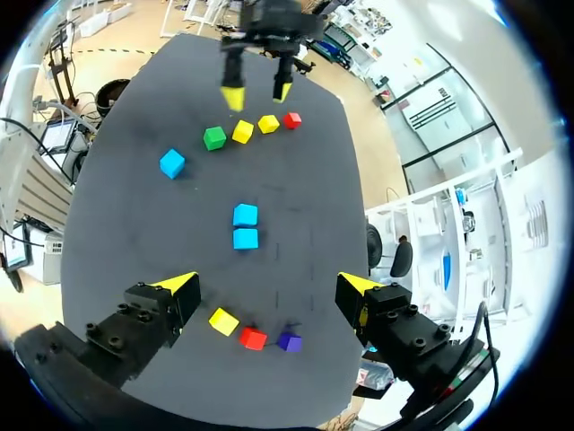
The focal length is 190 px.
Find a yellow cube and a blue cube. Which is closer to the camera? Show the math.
Yellow cube: at (221, 321), depth ~ 23.1 cm
Blue cube: at (246, 240), depth ~ 28.7 cm
Comparison: 23.1 < 28.7
Closer to the camera: yellow cube
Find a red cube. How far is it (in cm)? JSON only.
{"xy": [252, 338], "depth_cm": 24.2}
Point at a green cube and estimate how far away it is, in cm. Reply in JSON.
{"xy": [213, 136], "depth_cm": 30.2}
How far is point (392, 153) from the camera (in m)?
2.852
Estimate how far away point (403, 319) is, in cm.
5.3
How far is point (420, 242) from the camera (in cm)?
118.4
